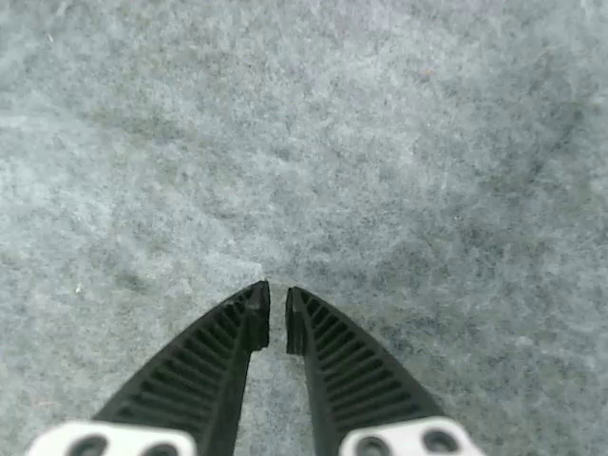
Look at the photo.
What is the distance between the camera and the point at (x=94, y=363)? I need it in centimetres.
13.2 cm.
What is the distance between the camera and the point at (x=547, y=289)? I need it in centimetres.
13.8 cm.
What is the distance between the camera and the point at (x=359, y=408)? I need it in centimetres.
8.3 cm.
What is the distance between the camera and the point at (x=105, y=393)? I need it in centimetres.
13.2 cm.
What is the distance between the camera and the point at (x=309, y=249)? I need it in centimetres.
13.8 cm.
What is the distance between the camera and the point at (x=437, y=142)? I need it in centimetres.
14.2 cm.
